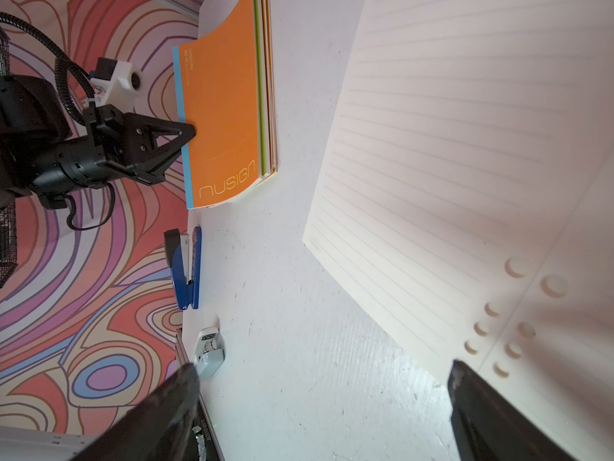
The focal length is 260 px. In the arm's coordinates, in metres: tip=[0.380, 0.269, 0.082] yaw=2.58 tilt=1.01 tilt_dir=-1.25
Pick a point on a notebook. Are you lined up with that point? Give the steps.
Notebook: at (223, 69)
Spot straight below the gripper: (426, 342)
Gap right in the picture ~ -0.257 m
Gap up in the picture ~ 0.272 m
Picture right, in the arm's axes = (cos(yaw), sin(yaw)) = (cos(2.58), sin(2.58)) = (-0.846, 0.533)
Picture up, in the arm's axes = (-sin(yaw), cos(yaw)) = (-0.533, -0.846)
Move = gap right * picture right + gap up * picture up = -0.257 * (-0.846, 0.533) + 0.272 * (-0.533, -0.846) = (0.072, -0.367) m
New position = tip + move = (0.380, 0.269) + (0.072, -0.367) = (0.452, -0.098) m
Length of the move = sqrt(0.072**2 + (-0.367)**2) = 0.374 m
Lined up (within 0.02 m)? 0.374 >= 0.02, so no
